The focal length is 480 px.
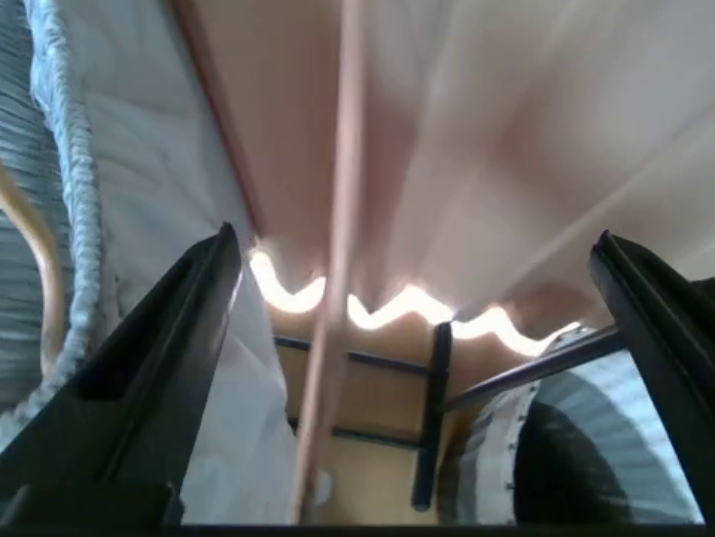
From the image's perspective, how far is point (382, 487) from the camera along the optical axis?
986mm

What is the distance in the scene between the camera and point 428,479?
95.9 cm

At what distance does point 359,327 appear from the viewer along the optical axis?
1.09 meters

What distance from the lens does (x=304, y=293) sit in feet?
3.54

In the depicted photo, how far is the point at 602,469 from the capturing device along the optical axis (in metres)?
0.84

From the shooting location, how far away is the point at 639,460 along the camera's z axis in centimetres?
78.0

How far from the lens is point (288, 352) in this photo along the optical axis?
104.1cm

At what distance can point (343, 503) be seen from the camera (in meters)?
0.97

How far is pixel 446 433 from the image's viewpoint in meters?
0.99
